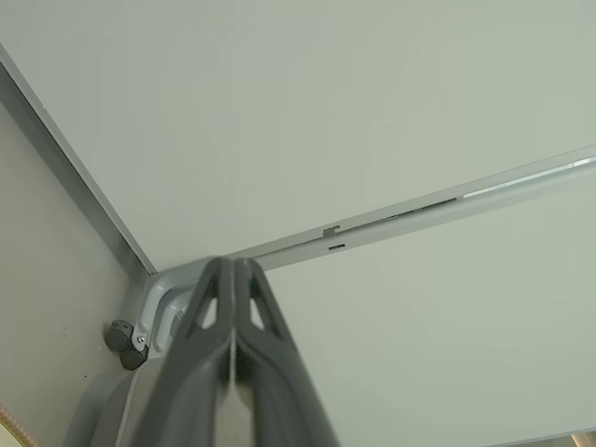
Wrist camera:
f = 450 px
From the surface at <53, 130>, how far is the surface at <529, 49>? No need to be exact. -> 81 cm
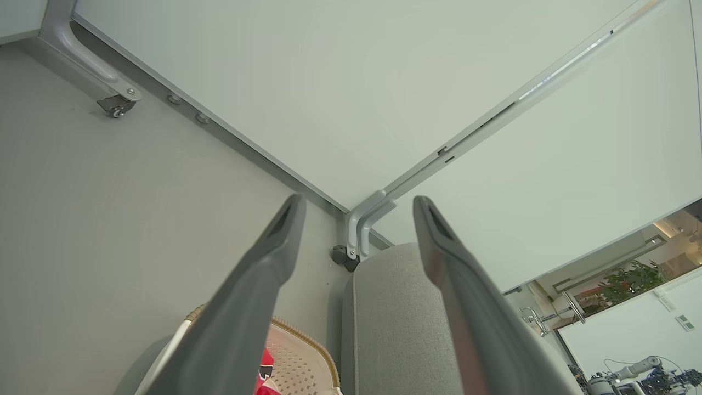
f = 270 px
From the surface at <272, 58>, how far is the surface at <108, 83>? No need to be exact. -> 36 cm
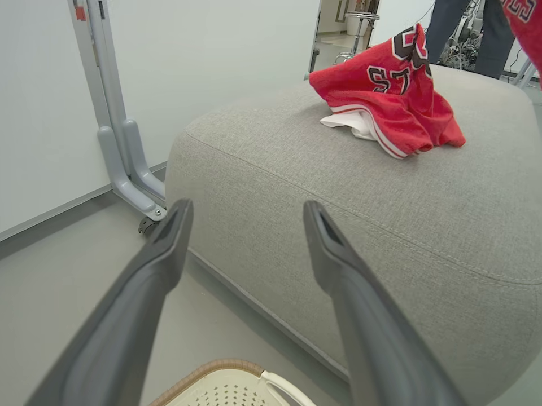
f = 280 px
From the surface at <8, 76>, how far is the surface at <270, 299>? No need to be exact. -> 60 cm
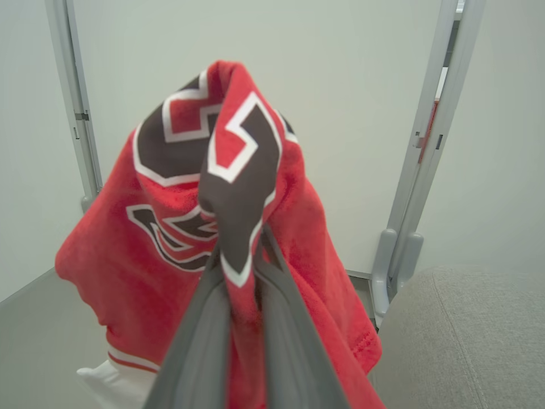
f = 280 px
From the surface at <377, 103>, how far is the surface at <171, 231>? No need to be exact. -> 71 cm
